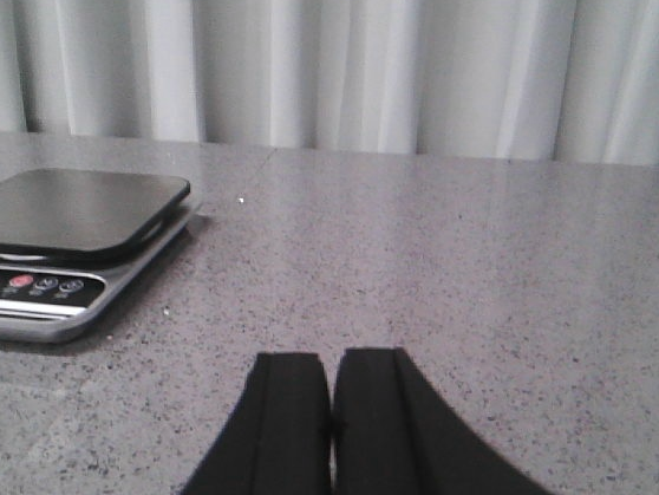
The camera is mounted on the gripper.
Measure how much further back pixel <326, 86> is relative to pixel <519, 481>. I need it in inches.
Compared with pixel <519, 481>, pixel <326, 86> is farther from the lens by 25.7 inches.
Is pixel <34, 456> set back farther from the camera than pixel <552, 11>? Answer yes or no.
no
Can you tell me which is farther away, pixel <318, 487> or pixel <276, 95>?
Comparing pixel <318, 487> with pixel <276, 95>, the object at greater depth is pixel <276, 95>.
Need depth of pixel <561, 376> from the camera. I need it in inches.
Seen from the camera, pixel <561, 376> lies at a depth of 12.5 inches.
